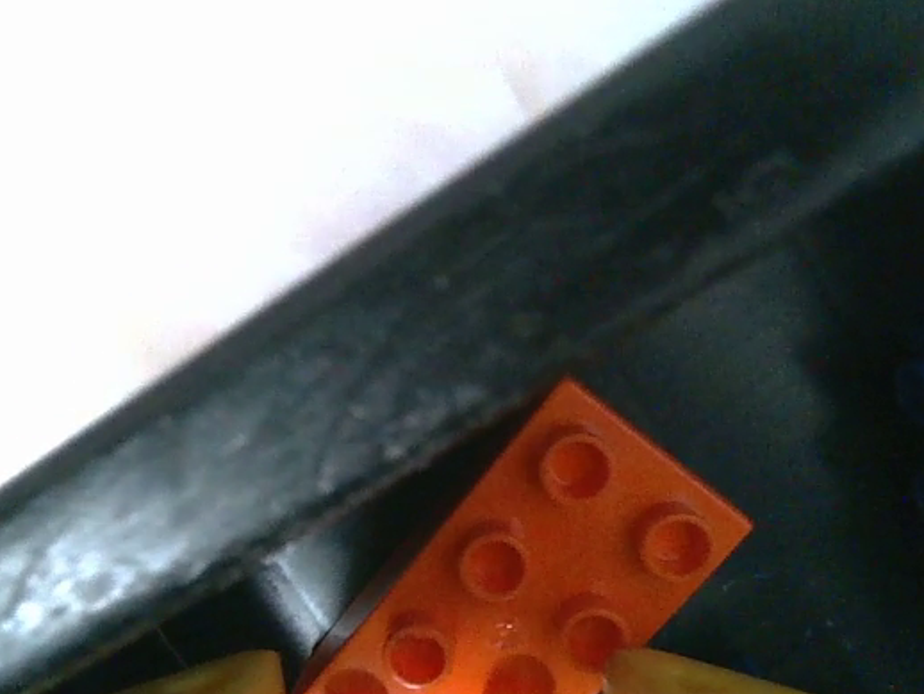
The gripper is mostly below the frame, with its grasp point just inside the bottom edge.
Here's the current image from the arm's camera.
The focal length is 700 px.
Question: How should the TCP move, along its own three axes, to reach the orange-red brick?
Answer: 1 cm right; 1 cm up; 0 cm forward

